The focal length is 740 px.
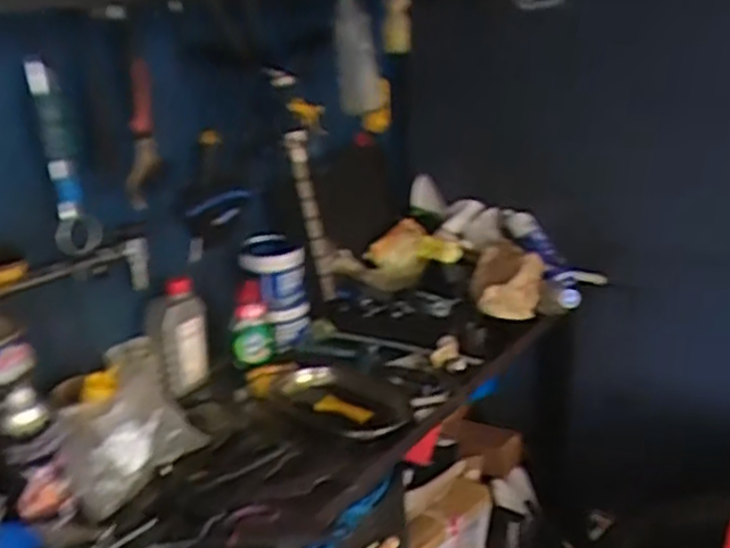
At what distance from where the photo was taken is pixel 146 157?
1.066 m

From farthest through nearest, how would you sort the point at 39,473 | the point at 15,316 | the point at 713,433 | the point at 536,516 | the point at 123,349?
the point at 536,516 > the point at 713,433 > the point at 123,349 > the point at 15,316 > the point at 39,473

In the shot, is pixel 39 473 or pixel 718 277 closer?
pixel 39 473

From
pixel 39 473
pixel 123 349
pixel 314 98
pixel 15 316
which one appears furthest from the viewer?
pixel 314 98

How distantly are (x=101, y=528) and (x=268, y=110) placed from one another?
1.948 feet

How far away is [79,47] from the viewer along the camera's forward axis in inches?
36.58

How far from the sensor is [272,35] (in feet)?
3.795

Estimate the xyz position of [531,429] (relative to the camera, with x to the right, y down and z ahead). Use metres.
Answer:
(0.343, 0.319, 1.515)

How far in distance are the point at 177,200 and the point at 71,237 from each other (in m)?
0.182

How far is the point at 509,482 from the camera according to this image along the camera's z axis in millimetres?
1583

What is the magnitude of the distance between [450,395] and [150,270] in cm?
48.3

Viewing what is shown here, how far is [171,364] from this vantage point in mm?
1091

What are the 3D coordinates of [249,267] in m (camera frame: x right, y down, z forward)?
(-0.187, -0.010, 1.196)

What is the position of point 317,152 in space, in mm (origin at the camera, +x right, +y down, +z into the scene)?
(-87, -224, 1360)

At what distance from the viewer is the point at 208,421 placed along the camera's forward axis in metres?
1.049

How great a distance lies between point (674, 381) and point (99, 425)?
1.009 metres

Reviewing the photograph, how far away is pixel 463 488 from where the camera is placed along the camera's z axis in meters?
1.349

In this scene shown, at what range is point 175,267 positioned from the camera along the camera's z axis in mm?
1133

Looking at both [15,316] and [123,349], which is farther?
[123,349]

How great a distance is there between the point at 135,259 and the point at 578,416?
0.910m

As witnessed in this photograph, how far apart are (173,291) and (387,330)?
1.217ft

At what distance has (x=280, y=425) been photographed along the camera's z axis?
101.7 cm

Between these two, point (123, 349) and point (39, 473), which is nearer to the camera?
point (39, 473)
